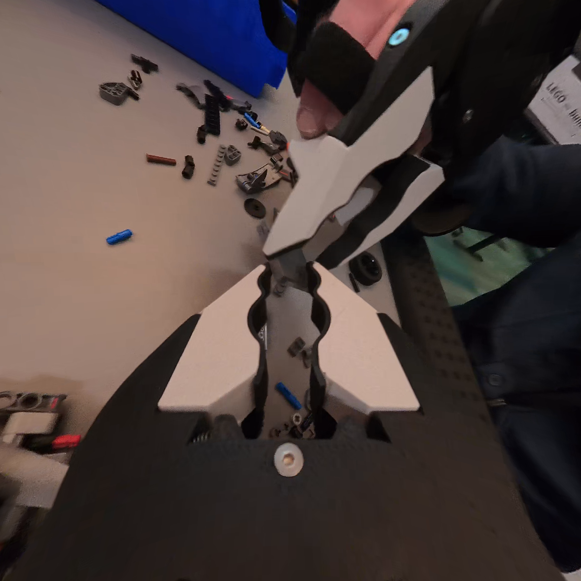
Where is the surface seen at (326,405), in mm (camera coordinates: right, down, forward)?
(11, 35, 73)

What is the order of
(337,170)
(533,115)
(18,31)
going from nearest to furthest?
(337,170) < (18,31) < (533,115)

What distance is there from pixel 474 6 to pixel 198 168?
0.218 meters

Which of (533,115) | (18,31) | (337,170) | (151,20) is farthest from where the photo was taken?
(533,115)

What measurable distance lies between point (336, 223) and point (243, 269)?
0.165 metres

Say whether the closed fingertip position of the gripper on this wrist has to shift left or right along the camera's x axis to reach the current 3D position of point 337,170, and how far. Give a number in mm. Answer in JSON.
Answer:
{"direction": "right", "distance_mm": 20}

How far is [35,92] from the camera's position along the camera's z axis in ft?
0.604

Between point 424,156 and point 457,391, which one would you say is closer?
point 424,156

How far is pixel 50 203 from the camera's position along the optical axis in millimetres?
157

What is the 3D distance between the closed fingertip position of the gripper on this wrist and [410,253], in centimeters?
27.0

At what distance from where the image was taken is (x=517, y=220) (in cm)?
34.5

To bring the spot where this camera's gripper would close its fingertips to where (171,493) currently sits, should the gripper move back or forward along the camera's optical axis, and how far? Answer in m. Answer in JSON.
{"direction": "back", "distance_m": 0.107}

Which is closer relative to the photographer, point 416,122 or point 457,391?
point 416,122

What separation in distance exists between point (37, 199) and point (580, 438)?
1.720ft

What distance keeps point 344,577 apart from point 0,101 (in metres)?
0.302

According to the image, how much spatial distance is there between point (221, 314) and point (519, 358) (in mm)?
378

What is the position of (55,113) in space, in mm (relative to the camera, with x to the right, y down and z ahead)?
(-179, -134, 185)

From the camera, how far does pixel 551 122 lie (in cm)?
51.6

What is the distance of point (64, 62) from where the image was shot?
0.689ft

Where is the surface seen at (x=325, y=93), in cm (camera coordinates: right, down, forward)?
(1.5, -8.5, 10.5)

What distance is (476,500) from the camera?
0.154ft

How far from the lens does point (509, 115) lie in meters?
0.127

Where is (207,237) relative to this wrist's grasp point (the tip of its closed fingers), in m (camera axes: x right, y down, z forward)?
(-0.071, -0.030, 0.057)

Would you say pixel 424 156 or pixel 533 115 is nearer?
pixel 424 156

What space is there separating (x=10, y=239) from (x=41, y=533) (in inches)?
6.51

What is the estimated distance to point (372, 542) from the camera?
0.039 m

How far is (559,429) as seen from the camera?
10.60 inches
